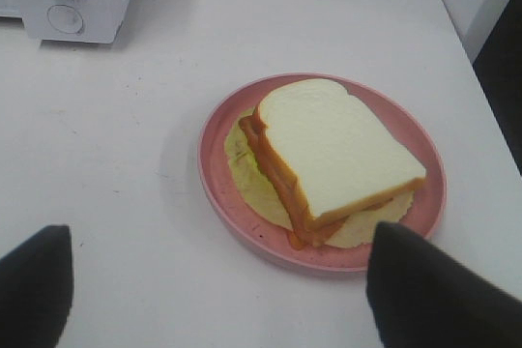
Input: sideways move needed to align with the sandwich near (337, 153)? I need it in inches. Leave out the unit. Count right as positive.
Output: 4
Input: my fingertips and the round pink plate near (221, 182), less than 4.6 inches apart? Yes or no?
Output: no
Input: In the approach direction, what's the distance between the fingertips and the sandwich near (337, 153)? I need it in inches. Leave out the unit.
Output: 10
